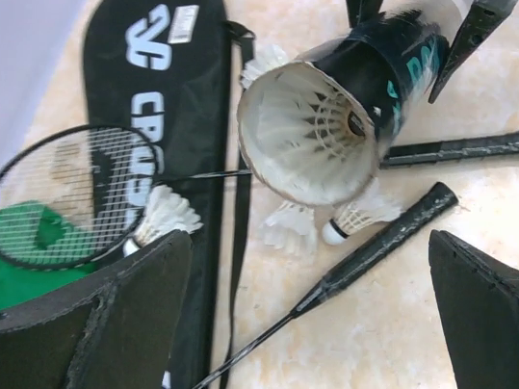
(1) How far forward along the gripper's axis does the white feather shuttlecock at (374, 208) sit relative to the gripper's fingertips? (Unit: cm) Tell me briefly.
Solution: 16.6 centimeters.
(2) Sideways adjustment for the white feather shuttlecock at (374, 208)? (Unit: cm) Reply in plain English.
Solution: 6.4 centimeters to the right to line up with the white feather shuttlecock at (374, 208).
